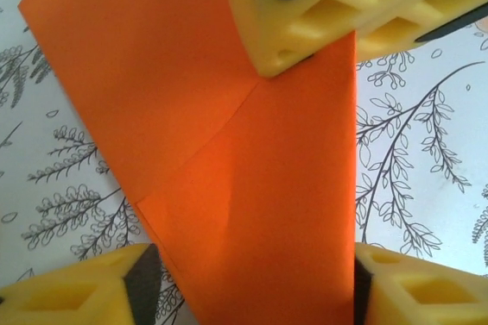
| claw alignment to the sheet seen at [434, 109] | right by 0.08m, then up by 0.02m |
| the orange paper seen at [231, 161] relative to gripper | left by 0.00m, then up by 0.02m, then forward by 0.01m |
| remaining fingertip advance to the sheet seen at [434, 109] | 0.06m |
